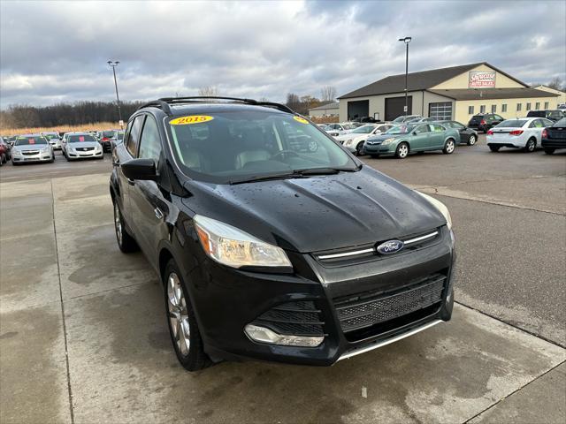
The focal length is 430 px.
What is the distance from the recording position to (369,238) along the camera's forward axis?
7.87 feet

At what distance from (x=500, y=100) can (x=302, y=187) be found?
190 ft

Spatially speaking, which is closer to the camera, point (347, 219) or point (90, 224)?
point (347, 219)

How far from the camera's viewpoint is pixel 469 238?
19.2 ft

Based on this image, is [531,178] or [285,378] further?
[531,178]

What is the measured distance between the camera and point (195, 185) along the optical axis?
9.55 ft

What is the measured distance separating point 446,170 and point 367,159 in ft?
20.3

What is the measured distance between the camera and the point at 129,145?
15.9 feet

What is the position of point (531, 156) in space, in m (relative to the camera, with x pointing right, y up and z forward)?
(10.16, 2.26, 17.36)

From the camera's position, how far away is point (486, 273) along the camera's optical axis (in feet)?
15.0

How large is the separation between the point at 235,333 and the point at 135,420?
833 mm

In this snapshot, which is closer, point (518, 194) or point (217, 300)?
point (217, 300)

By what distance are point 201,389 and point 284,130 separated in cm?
232

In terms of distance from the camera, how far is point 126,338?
3.44 m

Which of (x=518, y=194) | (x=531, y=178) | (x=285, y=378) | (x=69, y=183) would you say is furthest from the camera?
(x=69, y=183)

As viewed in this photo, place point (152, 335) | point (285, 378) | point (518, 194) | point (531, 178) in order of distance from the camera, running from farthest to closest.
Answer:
point (531, 178) > point (518, 194) > point (152, 335) > point (285, 378)

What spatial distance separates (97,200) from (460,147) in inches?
791

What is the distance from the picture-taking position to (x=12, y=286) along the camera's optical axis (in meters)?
4.65

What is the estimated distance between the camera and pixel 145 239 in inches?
148

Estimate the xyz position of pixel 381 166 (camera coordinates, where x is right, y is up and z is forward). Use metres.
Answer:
(3.80, 1.76, 16.41)

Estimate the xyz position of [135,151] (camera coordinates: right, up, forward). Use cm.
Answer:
(-154, 63, 443)

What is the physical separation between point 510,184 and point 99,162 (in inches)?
784

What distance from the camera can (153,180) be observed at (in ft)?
11.1
